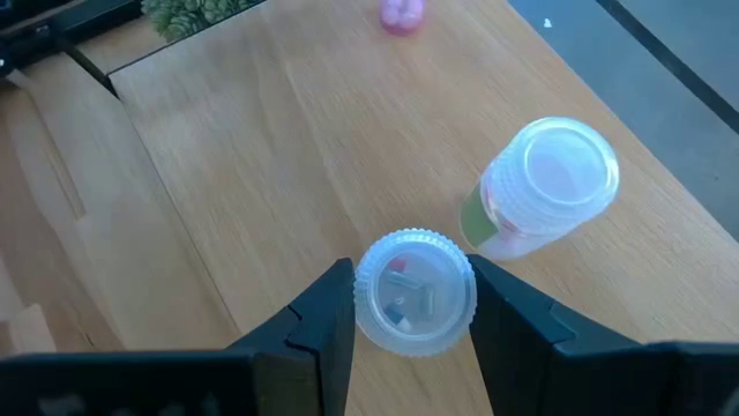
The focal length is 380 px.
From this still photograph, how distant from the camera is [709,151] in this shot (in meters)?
1.019

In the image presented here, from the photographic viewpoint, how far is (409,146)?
16.4 centimetres

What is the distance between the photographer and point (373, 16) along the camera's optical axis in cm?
18.3

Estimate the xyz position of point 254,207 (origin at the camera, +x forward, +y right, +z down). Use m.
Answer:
(0.156, -0.051, -0.001)

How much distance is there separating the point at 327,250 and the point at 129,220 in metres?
0.236

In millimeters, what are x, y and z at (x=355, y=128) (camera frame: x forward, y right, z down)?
(166, -10, -36)

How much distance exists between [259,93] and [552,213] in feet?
0.439

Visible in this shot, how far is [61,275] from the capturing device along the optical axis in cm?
28.8

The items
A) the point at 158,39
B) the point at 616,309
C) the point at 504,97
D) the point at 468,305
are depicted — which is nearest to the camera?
the point at 468,305

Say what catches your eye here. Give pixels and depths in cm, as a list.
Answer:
- yellow-green bottle [543, 191]: 10.4 cm
- white ribbed cap [372, 294]: 9.3 cm

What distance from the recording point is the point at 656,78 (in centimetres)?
109.6

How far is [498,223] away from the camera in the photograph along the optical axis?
4.79 inches

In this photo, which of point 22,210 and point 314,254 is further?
point 22,210

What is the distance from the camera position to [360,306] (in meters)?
0.094

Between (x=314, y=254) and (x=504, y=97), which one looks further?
(x=504, y=97)

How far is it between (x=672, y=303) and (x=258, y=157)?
18.0 centimetres

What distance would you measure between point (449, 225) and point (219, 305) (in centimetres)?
20.9

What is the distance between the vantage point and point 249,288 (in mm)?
147
